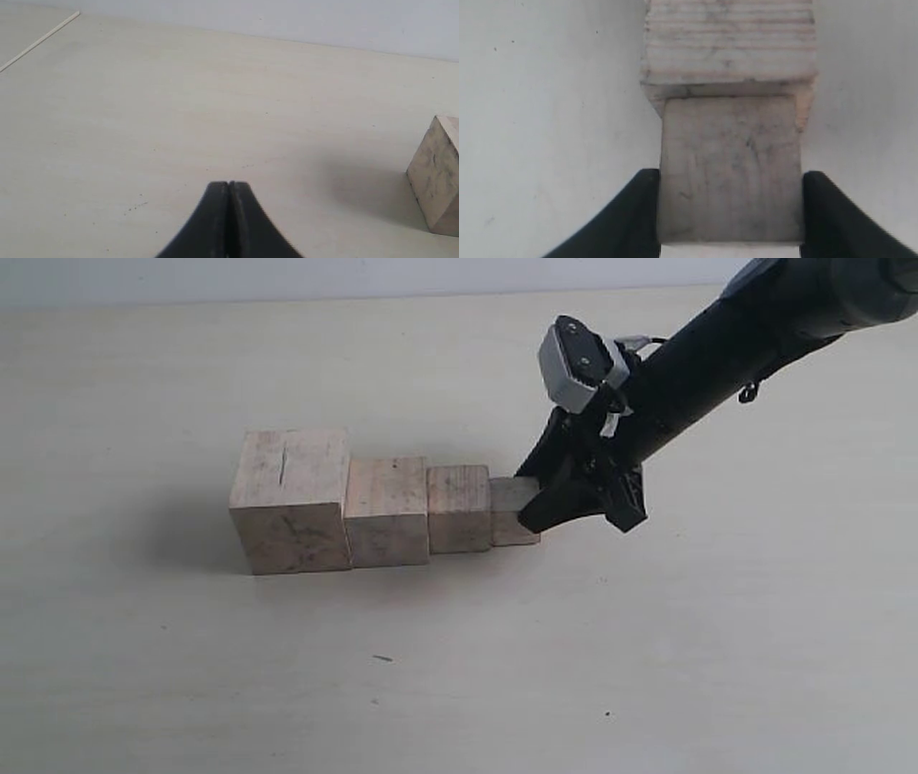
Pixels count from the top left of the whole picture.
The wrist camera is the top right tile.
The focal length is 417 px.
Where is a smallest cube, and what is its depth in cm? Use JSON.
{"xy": [730, 165], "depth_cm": 11.5}
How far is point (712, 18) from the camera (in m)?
0.122
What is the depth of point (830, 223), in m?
0.090
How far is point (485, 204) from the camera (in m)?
0.158
